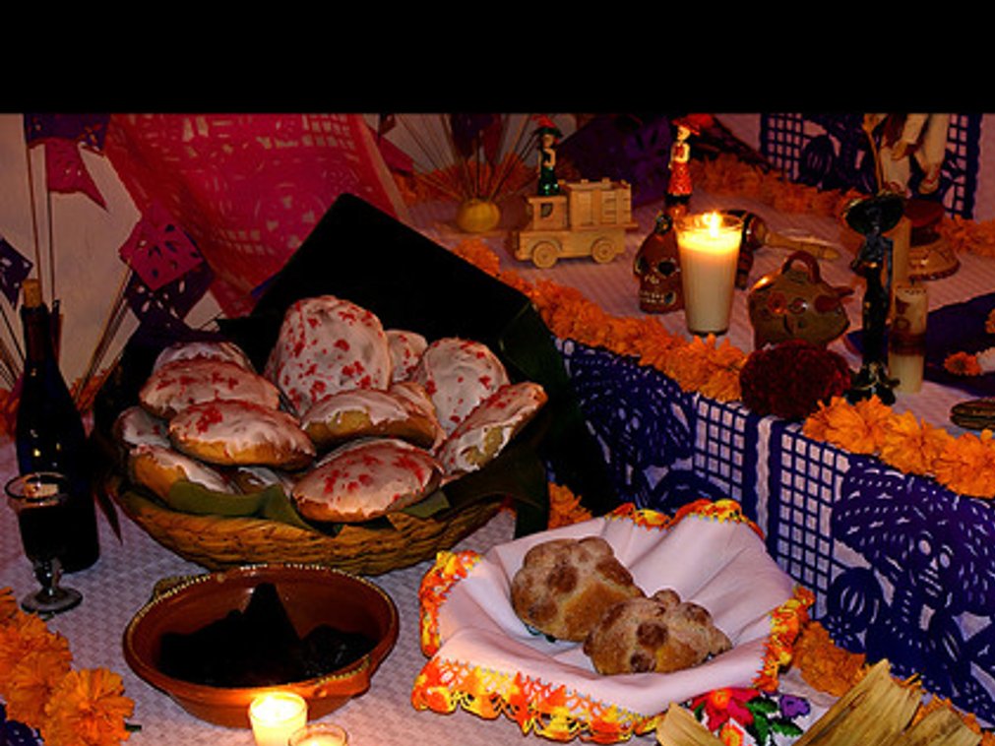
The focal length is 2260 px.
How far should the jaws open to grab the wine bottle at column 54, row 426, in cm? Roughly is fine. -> 7cm
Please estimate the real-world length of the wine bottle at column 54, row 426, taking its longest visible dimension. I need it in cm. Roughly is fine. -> 30cm
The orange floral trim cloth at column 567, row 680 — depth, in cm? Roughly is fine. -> 188cm
